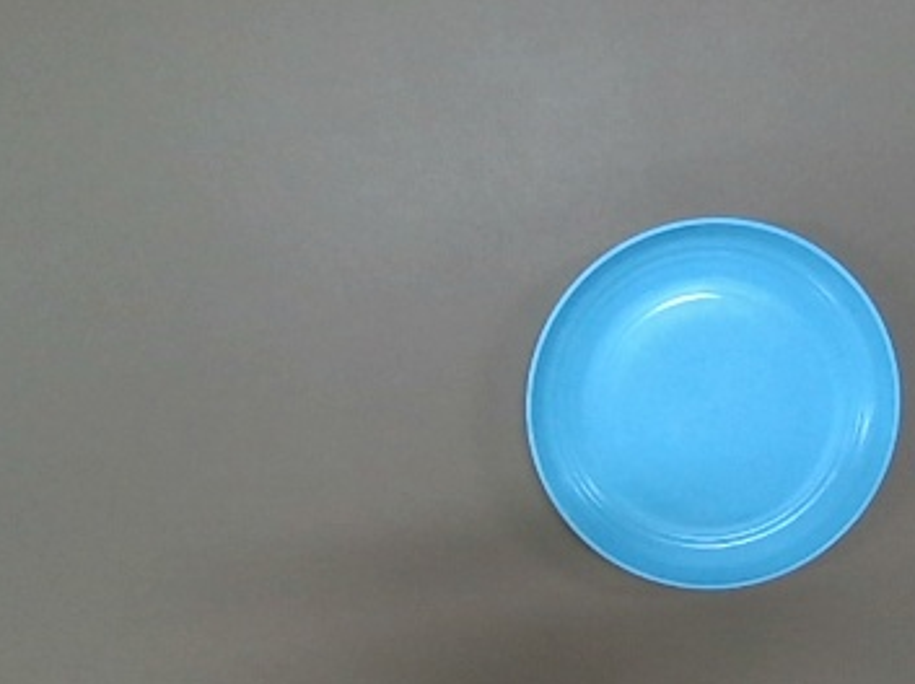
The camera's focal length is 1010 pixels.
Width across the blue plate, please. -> Around 0.196 metres
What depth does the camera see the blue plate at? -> Around 0.546 metres
